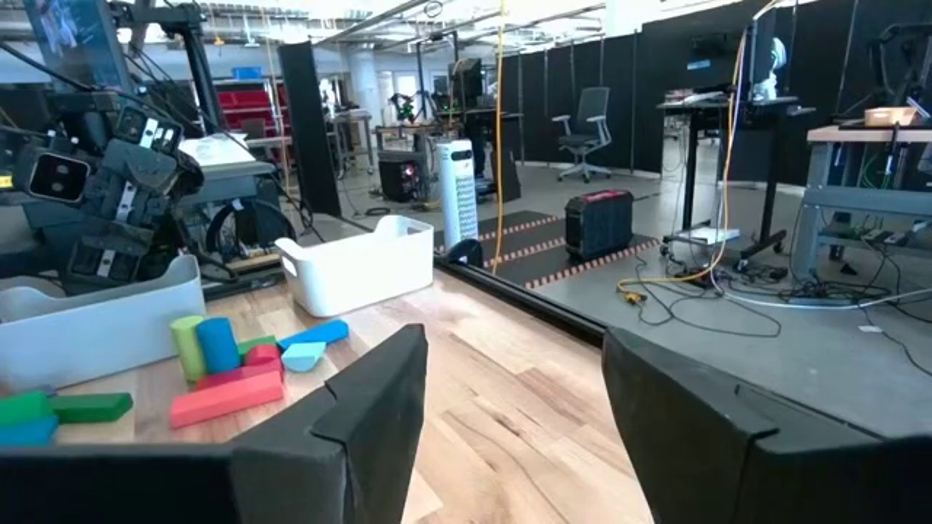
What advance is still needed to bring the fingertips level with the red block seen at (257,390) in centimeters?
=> 26.1 centimetres
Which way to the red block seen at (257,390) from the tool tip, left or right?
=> left
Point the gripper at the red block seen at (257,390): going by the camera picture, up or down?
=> down
